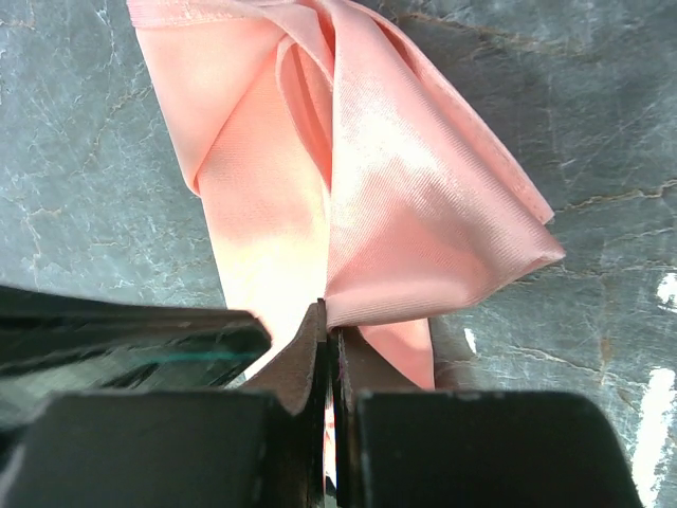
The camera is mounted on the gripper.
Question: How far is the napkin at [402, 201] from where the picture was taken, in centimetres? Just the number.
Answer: 11.8

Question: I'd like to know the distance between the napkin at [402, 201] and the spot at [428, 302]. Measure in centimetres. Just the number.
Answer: 3.1

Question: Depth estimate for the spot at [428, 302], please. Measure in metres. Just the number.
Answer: 0.122

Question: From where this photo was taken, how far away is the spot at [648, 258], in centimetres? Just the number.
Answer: 11.3

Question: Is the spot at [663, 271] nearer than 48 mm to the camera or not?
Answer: no

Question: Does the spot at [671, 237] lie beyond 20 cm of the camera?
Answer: no

